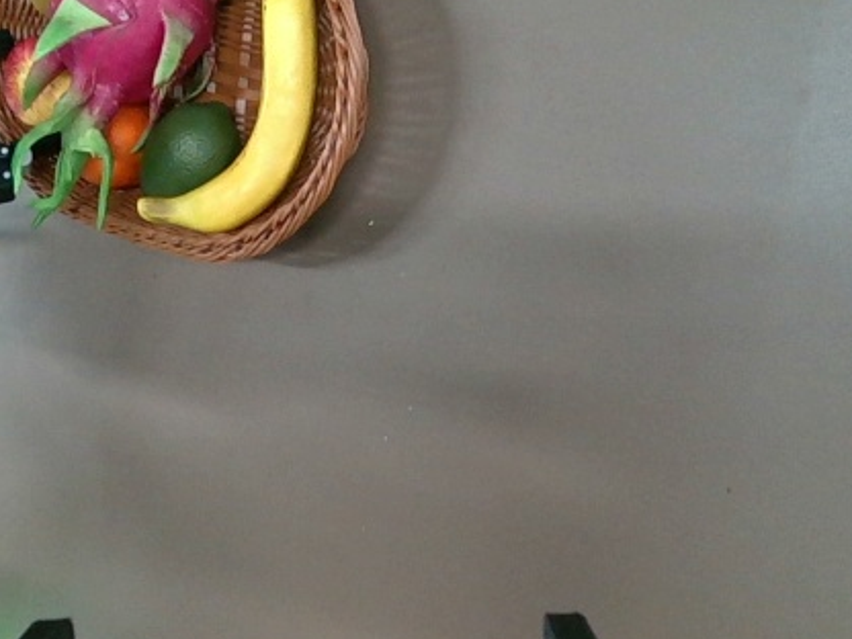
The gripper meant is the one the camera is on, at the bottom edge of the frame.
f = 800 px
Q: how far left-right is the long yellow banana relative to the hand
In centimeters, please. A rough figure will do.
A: Left by 8 cm
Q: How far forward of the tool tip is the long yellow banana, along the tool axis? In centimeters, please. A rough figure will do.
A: About 38 cm
